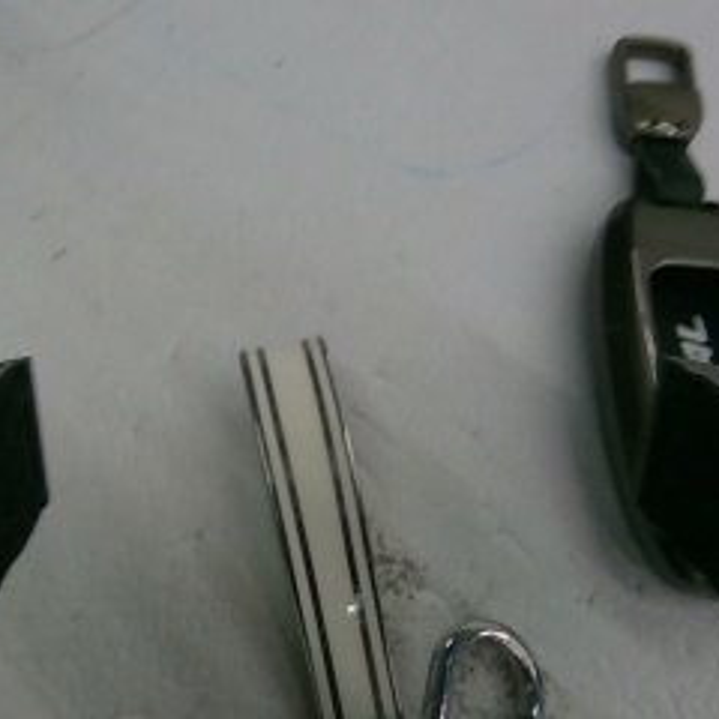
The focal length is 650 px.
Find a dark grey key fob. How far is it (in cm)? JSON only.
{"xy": [708, 322], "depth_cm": 13.7}
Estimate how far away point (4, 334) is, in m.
0.15
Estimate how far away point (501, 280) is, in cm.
15.8
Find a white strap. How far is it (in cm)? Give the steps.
Pixel: (313, 501)
Opposite edges: (285, 542), (367, 524)
Size in the image = sqrt((367 - 285)^2 + (542 - 524)^2) = 84 px
Actual size ≈ 1.5 cm
Distance from the camera = focal length * actual size / size in the image = 650 * 1.5 / 84 = 11.6 cm
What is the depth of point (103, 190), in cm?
17.4
